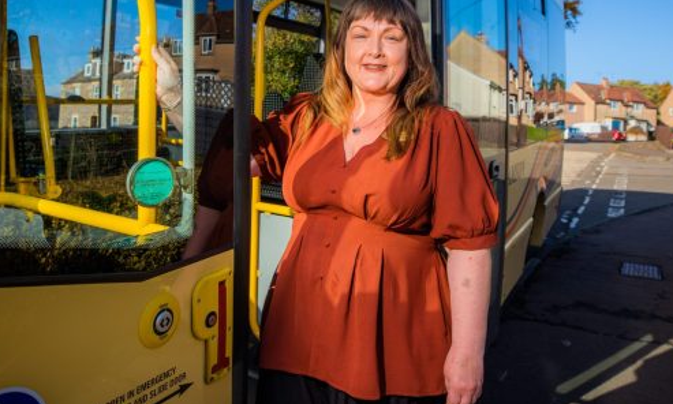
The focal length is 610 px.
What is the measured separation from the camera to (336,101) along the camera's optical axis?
6.58ft

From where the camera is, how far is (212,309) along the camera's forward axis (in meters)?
1.64

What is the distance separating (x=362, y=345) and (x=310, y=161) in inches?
23.0

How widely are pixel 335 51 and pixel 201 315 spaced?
98cm

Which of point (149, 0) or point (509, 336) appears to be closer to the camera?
point (149, 0)

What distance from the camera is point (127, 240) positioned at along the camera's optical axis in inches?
57.4

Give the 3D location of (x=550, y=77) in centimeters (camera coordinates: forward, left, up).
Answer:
(724, -255, 148)

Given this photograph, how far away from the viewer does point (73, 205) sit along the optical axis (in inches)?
55.9

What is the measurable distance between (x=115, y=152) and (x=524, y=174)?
4691 millimetres

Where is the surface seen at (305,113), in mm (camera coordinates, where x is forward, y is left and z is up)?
(2070, 105, 296)

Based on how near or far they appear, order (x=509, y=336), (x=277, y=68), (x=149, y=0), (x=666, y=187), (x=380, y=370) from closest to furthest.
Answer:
(x=149, y=0) → (x=380, y=370) → (x=277, y=68) → (x=509, y=336) → (x=666, y=187)

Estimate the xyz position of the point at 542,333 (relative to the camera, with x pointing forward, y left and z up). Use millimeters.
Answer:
(5540, -1881, -1201)

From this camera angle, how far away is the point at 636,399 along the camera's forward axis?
4244mm

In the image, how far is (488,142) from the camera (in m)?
4.18

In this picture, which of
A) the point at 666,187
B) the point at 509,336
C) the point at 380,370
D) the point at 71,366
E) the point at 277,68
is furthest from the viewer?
the point at 666,187

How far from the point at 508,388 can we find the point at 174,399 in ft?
11.2

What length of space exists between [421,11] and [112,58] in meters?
1.97

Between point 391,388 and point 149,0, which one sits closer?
point 149,0

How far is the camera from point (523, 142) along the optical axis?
213 inches

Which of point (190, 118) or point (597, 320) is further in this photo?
point (597, 320)

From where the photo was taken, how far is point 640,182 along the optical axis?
19160 millimetres

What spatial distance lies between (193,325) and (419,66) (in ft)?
3.40

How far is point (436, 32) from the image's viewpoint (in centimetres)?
316
